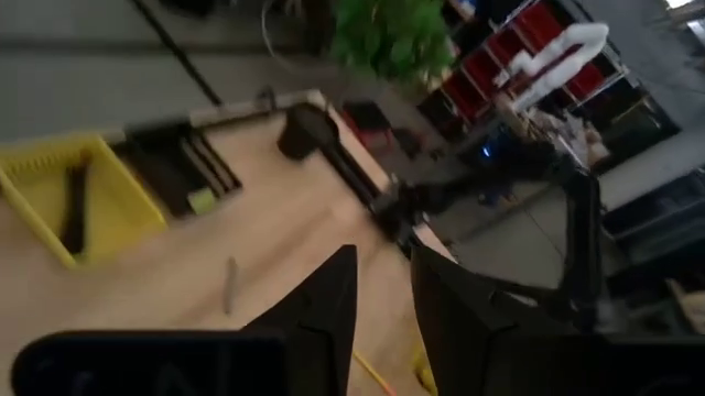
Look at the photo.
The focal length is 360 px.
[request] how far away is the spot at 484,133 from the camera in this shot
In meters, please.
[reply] 2.552
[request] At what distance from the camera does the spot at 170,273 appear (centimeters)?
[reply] 47.9
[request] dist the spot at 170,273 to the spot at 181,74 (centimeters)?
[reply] 174.7
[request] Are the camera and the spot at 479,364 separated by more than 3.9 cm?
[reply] yep
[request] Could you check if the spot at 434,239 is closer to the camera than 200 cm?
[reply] yep
